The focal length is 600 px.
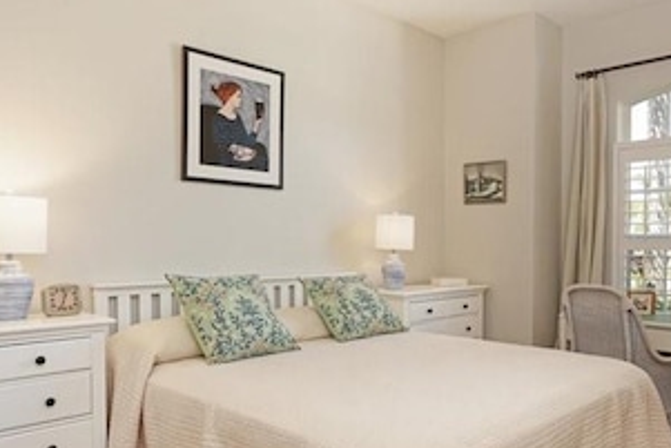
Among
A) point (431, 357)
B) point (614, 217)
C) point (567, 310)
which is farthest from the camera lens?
point (614, 217)

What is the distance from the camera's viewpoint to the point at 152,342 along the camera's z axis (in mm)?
2722

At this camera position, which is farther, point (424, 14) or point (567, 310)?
point (424, 14)

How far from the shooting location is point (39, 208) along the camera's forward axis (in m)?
2.67

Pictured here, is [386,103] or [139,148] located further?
[386,103]

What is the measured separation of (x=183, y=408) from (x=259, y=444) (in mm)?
533

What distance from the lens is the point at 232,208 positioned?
3616mm

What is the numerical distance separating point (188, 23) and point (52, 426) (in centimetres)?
211

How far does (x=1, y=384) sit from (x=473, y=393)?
1.74 m

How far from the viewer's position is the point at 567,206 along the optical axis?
4.15 metres

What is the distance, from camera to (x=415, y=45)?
4.59 meters

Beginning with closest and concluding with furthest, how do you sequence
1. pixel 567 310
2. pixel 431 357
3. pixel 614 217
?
1. pixel 431 357
2. pixel 567 310
3. pixel 614 217

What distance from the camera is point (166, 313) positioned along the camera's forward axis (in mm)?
3258

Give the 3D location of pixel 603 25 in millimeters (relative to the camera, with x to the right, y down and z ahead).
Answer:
(1953, -1440, 4110)

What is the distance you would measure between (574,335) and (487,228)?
4.27 ft

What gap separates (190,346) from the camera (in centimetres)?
282

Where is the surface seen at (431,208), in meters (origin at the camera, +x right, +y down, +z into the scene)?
(0.78, -0.12, 4.64)

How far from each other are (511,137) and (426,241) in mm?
1035

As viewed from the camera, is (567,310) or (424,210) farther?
(424,210)

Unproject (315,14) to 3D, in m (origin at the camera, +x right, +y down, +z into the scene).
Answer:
(-0.09, -1.34, 3.99)

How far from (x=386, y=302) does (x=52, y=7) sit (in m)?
2.27

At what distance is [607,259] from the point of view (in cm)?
398

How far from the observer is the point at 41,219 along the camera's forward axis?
266 cm
